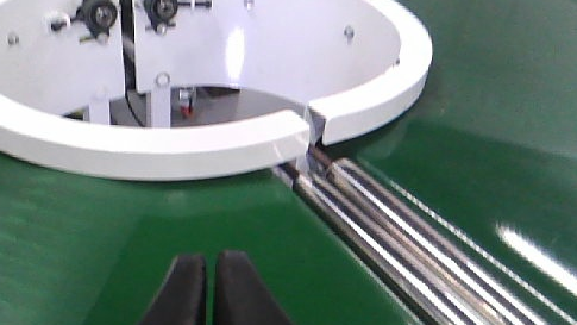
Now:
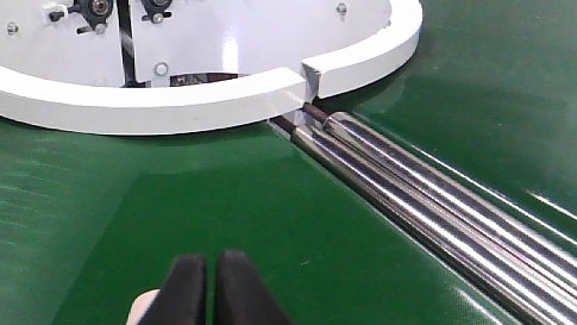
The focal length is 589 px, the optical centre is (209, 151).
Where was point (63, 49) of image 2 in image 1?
[64, 59]
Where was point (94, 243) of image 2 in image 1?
[89, 306]
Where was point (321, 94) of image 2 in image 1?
[326, 140]
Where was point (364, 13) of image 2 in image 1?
[372, 42]
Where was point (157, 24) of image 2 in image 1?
[161, 34]
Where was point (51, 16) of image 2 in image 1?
[53, 25]
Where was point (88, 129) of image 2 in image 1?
[87, 170]
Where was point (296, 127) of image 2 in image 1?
[299, 174]
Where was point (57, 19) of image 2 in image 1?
[59, 29]
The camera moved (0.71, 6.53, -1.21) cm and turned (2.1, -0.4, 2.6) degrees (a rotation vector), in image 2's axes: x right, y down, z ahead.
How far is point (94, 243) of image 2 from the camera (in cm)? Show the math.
Same point in image 1: (89, 306)
Lens distortion: small
Without the rotation = (89, 306) rotated by (-2.1, 0.4, -2.6) degrees = (100, 334)
Parallax in y = 334 - 243 = 91 px
Pixels from centre = 334 - 151 = 183 px
Depth = (focal length * move down - pixels from centre * move ahead) / parallax = (589 * 6.53 - 183 * (-1.21)) / 91 = (3846.17 - (-221.43)) / 91 = 4067.6 / 91 = 44.7 cm
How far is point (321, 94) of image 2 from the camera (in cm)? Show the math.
Same point in image 1: (326, 140)
Lens distortion: small
Without the rotation = (326, 140) rotated by (-2.1, 0.4, -2.6) degrees = (330, 156)
Parallax in y = 156 - 94 = 62 px
Pixels from centre = 156 - 151 = 5 px
Depth = (focal length * move down - pixels from centre * move ahead) / parallax = (589 * 6.53 - 5 * (-1.21)) / 62 = (3846.17 - (-6.05)) / 62 = 3852.22 / 62 = 62.1 cm
